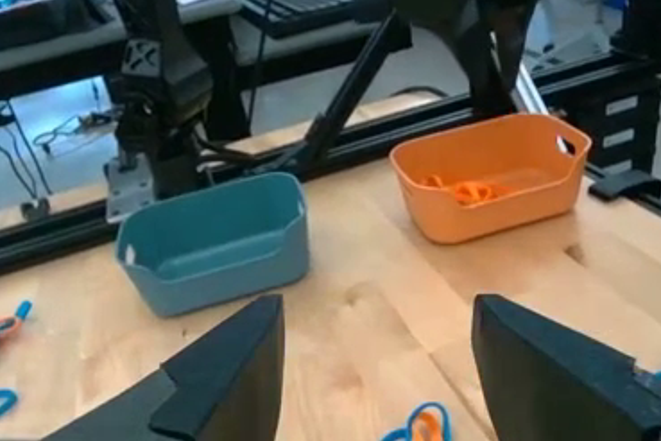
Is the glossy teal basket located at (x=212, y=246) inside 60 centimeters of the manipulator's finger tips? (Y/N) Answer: Y.
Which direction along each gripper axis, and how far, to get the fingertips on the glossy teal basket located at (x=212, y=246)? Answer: Left 12.0 centimeters, down 14.1 centimeters and forward 39.6 centimeters.
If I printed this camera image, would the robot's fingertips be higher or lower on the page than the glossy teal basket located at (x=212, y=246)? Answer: Lower.
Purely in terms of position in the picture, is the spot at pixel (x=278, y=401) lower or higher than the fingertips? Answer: Lower.
